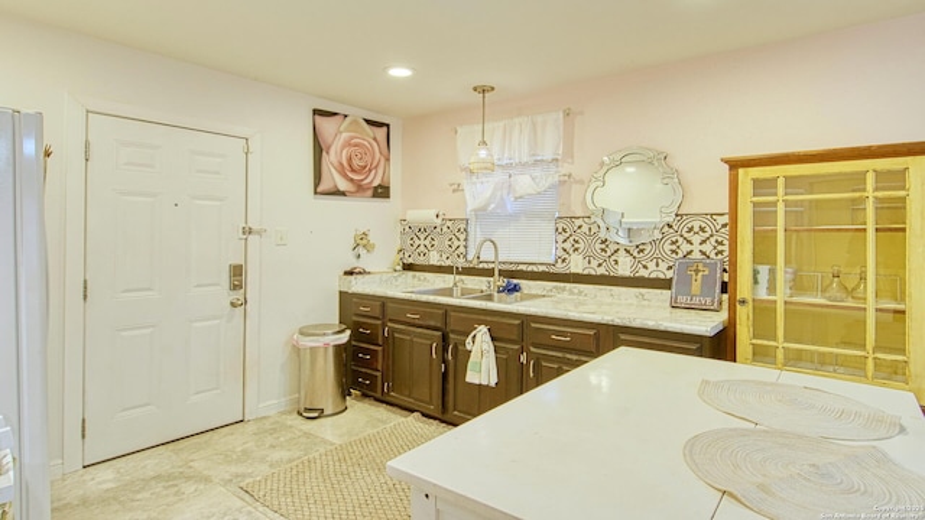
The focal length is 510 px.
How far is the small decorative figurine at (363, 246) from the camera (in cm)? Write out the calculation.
Opposite edges: (359, 230), (359, 260)
True size ≈ 24.6 cm
Size in the image = 260 - 230 = 30 px
Distance = focal length · true size / size in the image = 510 · 24.6 / 30 = 418.2 cm
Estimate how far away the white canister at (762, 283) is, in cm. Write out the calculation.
Opposite edges: (763, 264), (763, 297)
True size ≈ 15.8 cm
Size in the image = 297 - 264 = 33 px
Distance = focal length · true size / size in the image = 510 · 15.8 / 33 = 244.2 cm
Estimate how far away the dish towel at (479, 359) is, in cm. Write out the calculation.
Opposite edges: (482, 324), (481, 385)
True size ≈ 36.4 cm
Size in the image = √((482 - 481)² + (385 - 324)²) = 61 px
Distance = focal length · true size / size in the image = 510 · 36.4 / 61 = 304.3 cm
